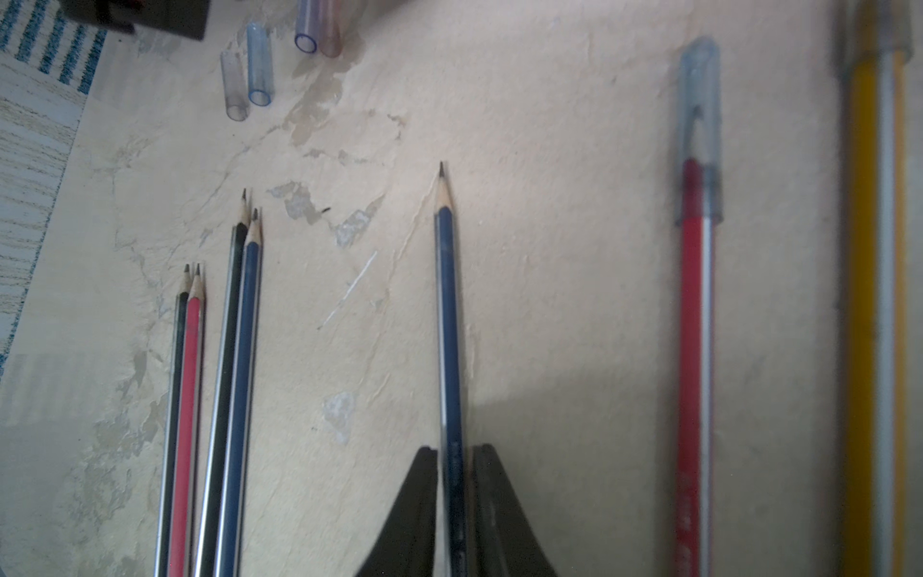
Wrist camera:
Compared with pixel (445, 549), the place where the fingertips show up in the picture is higher.
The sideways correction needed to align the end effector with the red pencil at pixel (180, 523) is 12 cm to the left.
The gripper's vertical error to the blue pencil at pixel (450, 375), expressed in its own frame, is 2 cm up.
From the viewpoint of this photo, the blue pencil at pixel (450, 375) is 10 cm away.
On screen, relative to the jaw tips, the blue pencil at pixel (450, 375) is higher.
